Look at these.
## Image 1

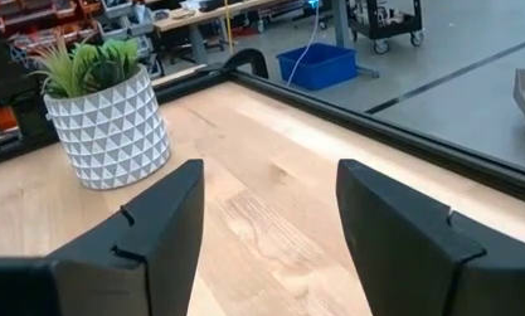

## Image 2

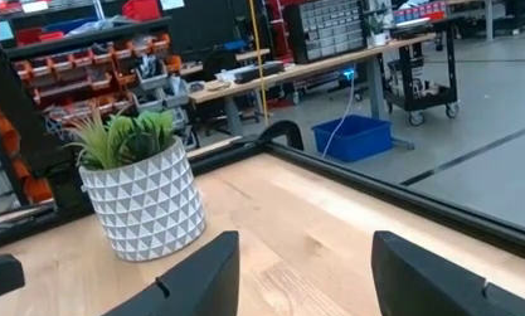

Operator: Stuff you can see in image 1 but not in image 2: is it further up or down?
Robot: down
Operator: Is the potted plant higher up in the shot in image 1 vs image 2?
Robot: yes
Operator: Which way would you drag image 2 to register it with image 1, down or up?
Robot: up
